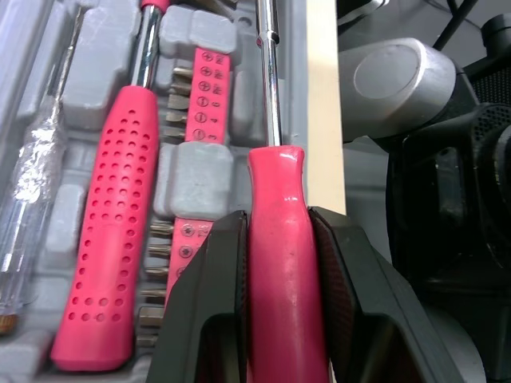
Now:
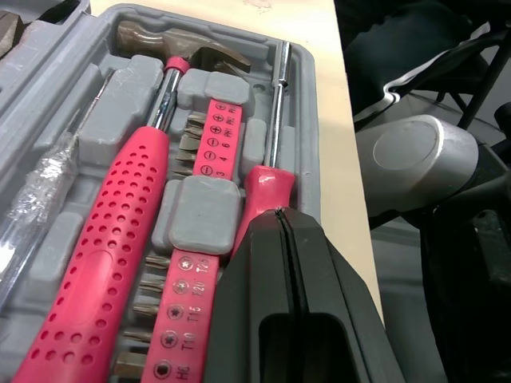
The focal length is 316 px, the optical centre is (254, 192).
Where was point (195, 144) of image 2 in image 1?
[184, 102]
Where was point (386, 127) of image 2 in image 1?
[370, 48]
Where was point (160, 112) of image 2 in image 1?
[143, 65]
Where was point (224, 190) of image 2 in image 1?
[218, 156]
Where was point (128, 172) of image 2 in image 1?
[122, 142]
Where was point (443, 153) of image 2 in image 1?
[421, 84]
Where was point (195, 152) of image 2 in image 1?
[185, 112]
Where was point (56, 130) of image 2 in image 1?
[36, 95]
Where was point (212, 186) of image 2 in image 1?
[206, 153]
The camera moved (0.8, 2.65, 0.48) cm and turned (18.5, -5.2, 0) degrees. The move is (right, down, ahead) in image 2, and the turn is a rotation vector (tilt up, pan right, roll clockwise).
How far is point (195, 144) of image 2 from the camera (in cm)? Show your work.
In image 1: (184, 102)
Lens distortion: small
With the camera's turn undone = (184, 102) rotated by (-18.5, 5.2, 0) degrees = (216, 207)
Disparity in y = 207 − 144 = 63 px
Pixels from centre = 207 − 192 = 15 px
Depth = (focal length × move down − pixels from centre × move ahead) / disparity = (316 × 2.65 − 15 × 0.48) / 63 = (837.4 − 7.2) / 63 = 830.2 / 63 = 13.2 cm
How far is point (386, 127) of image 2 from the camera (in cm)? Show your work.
In image 1: (370, 48)
Lens distortion: small
With the camera's turn undone = (370, 48) rotated by (-18.5, 5.2, 0) degrees = (392, 156)
Disparity in y = 156 − 127 = 29 px
Pixels from centre = 156 − 192 = -36 px
Depth = (focal length × move down − pixels from centre × move ahead) / disparity = (316 × 2.65 − (-36) × 0.48) / 29 = (837.4 − (-17.28)) / 29 = 854.68 / 29 = 29.5 cm
